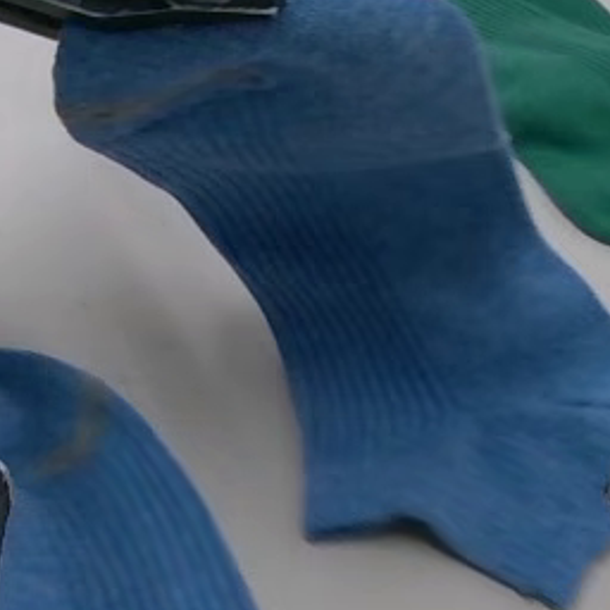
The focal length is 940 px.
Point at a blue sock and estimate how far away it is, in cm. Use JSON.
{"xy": [472, 396], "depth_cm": 23.0}
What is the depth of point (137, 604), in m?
0.194
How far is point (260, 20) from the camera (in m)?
0.160
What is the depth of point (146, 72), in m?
0.166
